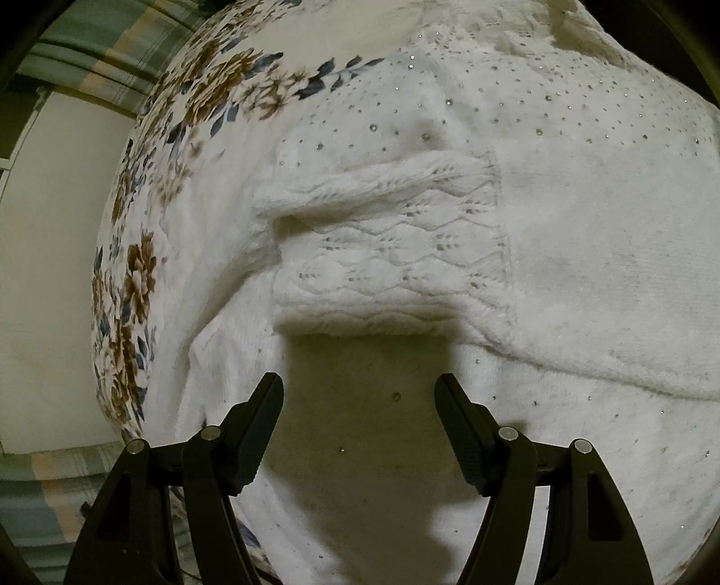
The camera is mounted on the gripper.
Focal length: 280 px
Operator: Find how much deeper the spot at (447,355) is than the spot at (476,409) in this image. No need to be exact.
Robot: It's 0.03 metres farther away.
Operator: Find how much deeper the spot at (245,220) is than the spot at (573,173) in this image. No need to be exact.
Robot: It's 0.05 metres farther away.
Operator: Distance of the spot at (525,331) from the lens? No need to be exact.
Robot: The spot at (525,331) sits about 0.10 metres away.
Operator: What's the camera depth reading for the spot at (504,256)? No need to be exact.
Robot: 0.10 metres or so.
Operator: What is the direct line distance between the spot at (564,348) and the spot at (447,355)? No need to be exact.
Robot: I'd say 0.05 metres.
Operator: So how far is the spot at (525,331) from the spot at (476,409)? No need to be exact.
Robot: Straight line: 0.04 metres.
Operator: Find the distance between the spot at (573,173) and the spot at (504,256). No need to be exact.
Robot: 0.06 metres
